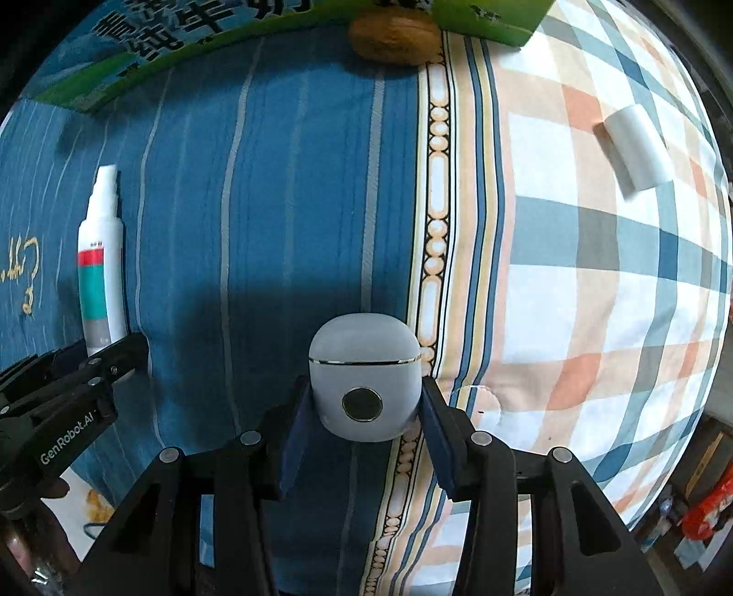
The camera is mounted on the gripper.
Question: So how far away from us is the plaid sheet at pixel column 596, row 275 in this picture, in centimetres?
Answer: It's 9.7 cm away.

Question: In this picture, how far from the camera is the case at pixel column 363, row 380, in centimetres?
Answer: That's 9.6 cm.

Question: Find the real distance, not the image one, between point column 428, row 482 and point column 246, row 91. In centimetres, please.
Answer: Estimated: 21.0 cm.

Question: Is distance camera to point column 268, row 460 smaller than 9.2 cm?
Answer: yes

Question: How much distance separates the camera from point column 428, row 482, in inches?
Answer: That's 5.0 in.

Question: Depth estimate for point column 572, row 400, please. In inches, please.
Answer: Depth: 4.4 in.

